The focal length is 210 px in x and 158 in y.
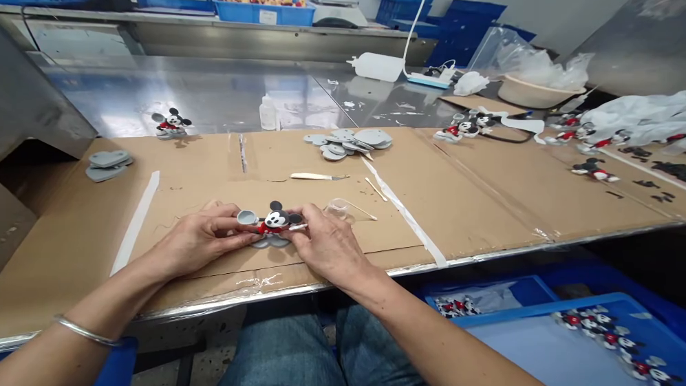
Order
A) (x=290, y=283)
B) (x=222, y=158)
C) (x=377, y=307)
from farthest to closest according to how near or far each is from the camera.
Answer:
1. (x=222, y=158)
2. (x=290, y=283)
3. (x=377, y=307)

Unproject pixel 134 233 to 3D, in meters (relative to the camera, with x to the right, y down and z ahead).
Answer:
(-0.268, 0.069, 0.228)

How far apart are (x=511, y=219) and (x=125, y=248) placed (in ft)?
1.860

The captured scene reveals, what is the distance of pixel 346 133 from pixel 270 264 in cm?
40.0

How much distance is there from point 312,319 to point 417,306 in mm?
292

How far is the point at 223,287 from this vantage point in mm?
211

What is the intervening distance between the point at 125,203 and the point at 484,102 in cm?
103.1

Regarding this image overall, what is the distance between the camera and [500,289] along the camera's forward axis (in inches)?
32.13

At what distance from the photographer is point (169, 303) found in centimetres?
18.5

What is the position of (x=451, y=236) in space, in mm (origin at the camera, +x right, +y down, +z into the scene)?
(151, 84, 340)

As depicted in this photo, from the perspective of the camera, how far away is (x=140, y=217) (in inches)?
9.66

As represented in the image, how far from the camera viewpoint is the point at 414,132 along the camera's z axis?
23.44 inches

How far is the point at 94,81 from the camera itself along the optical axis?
0.802 meters

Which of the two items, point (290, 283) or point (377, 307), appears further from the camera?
point (290, 283)

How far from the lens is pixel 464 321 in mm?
548

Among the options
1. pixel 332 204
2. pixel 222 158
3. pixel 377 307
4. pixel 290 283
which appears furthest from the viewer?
pixel 222 158

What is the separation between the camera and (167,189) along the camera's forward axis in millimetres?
290

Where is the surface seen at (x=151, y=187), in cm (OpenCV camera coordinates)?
(-29.9, -1.3, 28.8)

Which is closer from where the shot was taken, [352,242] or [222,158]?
[352,242]

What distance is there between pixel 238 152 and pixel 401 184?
0.318 m

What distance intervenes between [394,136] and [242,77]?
102.0cm

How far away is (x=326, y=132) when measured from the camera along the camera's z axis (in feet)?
1.648
